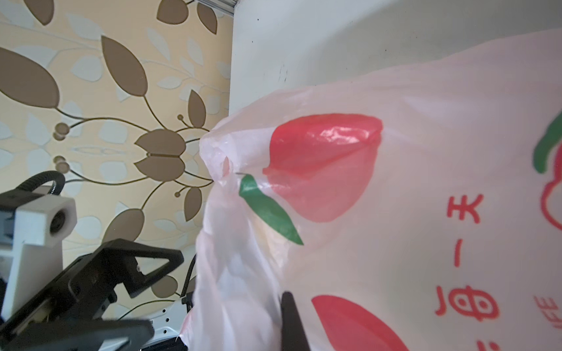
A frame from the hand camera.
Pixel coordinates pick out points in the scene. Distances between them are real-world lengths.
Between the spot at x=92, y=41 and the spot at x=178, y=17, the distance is 0.247 m.
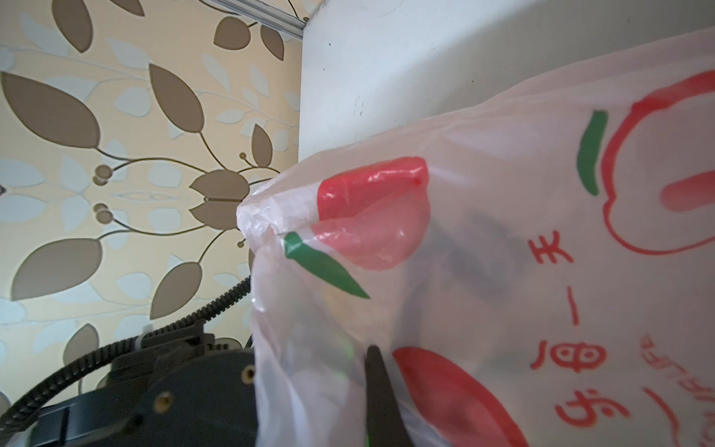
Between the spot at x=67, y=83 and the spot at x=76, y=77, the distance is 0.019 m.
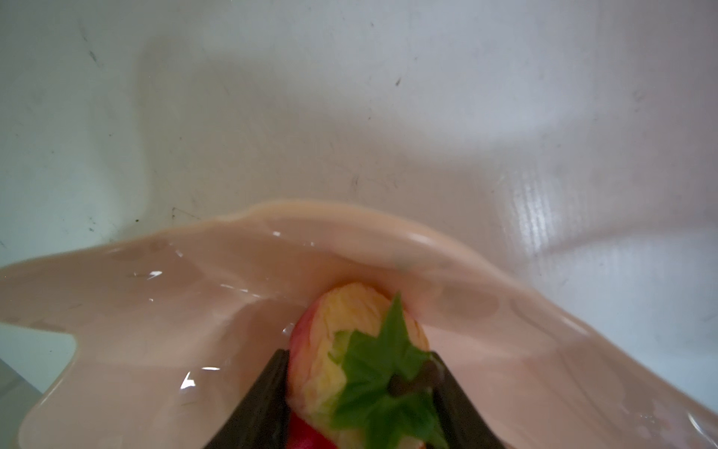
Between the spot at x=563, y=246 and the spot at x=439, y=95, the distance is 0.074 m.
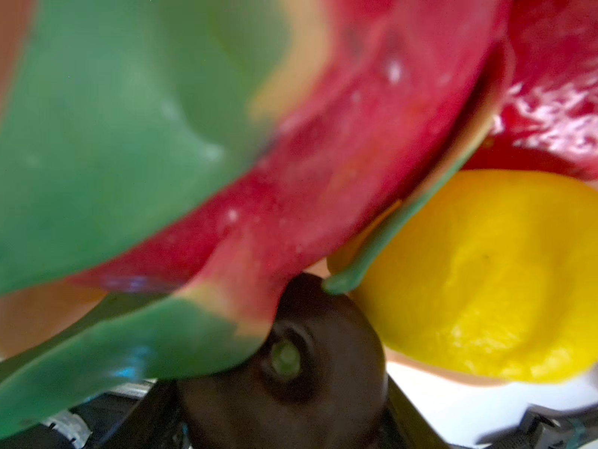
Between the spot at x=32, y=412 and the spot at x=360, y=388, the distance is 0.080 m.
